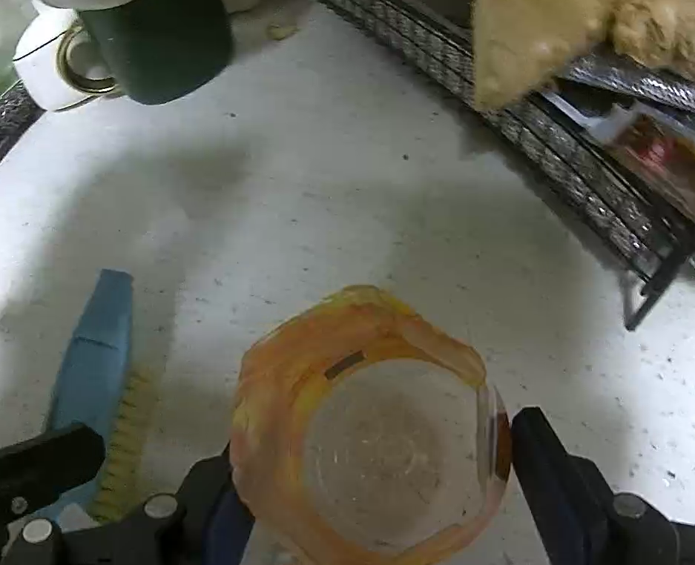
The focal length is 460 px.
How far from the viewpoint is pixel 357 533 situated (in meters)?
0.08

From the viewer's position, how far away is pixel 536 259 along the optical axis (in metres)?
0.17

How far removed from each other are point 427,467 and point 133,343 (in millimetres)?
147

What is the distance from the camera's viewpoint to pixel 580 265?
0.16 meters

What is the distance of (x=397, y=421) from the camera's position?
0.286 ft

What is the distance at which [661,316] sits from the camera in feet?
0.48

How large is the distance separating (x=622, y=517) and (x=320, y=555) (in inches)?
2.33

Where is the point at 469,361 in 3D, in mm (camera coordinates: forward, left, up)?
(93, -26, -17)

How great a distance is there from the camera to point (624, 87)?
0.400 feet

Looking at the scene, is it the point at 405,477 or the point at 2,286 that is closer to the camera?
the point at 405,477

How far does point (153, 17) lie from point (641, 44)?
0.776 feet

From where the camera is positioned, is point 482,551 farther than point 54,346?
No

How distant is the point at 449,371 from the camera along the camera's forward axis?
91mm

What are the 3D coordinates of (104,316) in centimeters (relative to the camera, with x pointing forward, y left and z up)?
(16.1, 9.6, -1.2)

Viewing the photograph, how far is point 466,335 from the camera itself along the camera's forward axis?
158 millimetres

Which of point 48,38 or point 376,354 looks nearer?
point 376,354

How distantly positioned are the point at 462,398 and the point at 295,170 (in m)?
0.15

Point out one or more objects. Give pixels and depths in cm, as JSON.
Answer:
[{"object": "orange plastic cup", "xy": [370, 443], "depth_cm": 8.5}]
